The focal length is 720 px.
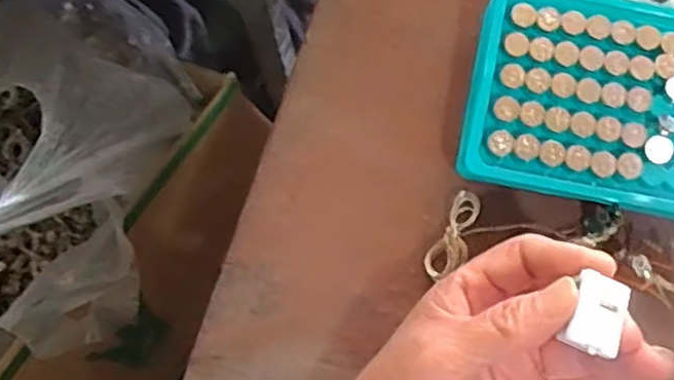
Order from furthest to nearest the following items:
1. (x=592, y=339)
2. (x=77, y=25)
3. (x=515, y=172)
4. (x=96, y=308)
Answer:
(x=77, y=25) → (x=96, y=308) → (x=515, y=172) → (x=592, y=339)

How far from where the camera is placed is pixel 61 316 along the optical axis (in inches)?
20.49

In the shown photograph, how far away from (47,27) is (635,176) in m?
0.547

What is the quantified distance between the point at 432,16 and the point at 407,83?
0.042 meters

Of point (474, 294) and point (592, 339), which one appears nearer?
point (592, 339)

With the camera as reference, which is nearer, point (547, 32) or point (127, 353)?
point (547, 32)

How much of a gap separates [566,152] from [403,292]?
9.8 centimetres

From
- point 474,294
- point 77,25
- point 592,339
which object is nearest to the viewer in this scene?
point 592,339

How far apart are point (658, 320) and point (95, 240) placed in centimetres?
40.1

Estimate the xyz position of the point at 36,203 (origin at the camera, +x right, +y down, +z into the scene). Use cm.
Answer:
(-17.1, 0.7, 43.2)

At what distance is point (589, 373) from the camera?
0.921ft

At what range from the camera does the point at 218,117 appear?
0.625 metres

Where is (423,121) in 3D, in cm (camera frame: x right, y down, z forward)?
(4.5, -3.5, 36.4)

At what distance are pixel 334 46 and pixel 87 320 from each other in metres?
0.292

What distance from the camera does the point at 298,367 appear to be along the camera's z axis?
328 millimetres

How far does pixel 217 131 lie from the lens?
2.060ft

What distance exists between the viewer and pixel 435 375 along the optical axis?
0.858 feet

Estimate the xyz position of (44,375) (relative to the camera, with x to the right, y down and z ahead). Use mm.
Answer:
(-216, 138, 568)

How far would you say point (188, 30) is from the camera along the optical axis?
85.0 centimetres

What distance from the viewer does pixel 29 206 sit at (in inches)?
16.79

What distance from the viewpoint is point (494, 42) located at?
32.9cm

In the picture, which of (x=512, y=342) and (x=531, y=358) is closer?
(x=512, y=342)

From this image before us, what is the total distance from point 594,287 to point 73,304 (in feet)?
1.244
